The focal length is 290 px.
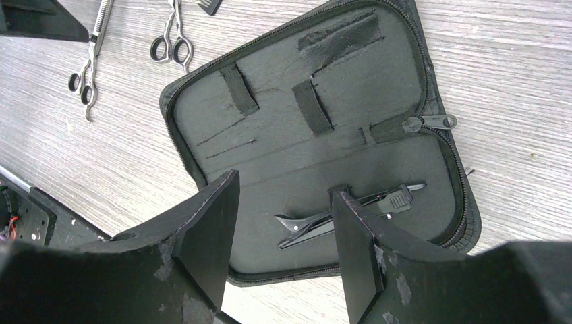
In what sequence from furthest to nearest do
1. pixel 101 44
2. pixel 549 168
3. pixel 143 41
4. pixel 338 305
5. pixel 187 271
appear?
pixel 101 44
pixel 143 41
pixel 338 305
pixel 549 168
pixel 187 271

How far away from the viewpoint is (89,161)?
357mm

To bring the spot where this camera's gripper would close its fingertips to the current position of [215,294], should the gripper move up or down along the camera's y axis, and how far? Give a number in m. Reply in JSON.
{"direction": "down", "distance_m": 0.033}

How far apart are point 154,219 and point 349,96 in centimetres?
16.3

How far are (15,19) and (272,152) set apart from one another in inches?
9.78

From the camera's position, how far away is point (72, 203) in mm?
373

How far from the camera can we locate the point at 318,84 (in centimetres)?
21.8

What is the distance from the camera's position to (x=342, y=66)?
0.209m

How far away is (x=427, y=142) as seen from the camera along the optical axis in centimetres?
19.7

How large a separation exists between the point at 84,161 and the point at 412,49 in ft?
1.257

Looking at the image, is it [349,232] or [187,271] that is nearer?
[187,271]

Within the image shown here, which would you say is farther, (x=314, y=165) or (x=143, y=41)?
(x=143, y=41)

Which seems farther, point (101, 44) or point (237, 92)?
point (101, 44)

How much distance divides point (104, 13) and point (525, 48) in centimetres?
41.3

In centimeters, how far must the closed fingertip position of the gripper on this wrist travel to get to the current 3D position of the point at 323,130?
9.2

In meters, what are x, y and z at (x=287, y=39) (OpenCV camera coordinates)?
(0.000, -0.090, 0.211)

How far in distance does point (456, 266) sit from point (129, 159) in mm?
352

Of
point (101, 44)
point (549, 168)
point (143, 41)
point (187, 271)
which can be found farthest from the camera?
point (101, 44)

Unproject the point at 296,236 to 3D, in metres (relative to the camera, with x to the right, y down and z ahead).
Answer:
(0.007, 0.059, 0.233)

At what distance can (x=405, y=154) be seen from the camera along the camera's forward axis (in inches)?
8.05

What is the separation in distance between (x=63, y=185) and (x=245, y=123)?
0.985 ft

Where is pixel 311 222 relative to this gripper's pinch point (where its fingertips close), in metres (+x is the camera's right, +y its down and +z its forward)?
(0.021, 0.029, 0.078)

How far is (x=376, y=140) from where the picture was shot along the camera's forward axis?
0.699 feet

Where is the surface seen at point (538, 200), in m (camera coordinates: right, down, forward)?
(0.159, 0.024, 0.183)

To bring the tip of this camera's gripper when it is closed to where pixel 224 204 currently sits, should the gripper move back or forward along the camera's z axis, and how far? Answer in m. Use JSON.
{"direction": "back", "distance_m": 0.025}

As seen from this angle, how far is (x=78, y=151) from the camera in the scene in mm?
365

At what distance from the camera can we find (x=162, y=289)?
0.212 feet
